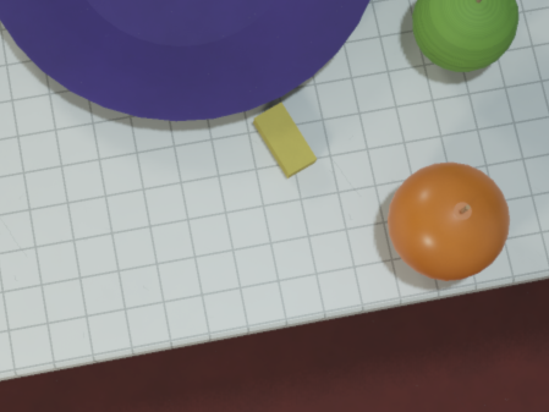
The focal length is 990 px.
the block located at (284, 139) z distance from camera: 593 mm
sensor-to-spot at (460, 61) distance: 585 mm
the spot at (486, 303) depth: 1418 mm
which nearer the spot at (478, 402) or the spot at (273, 248): the spot at (273, 248)
the spot at (456, 245) camera range: 541 mm
the spot at (171, 32) camera depth: 608 mm
the spot at (318, 58) range from camera: 595 mm
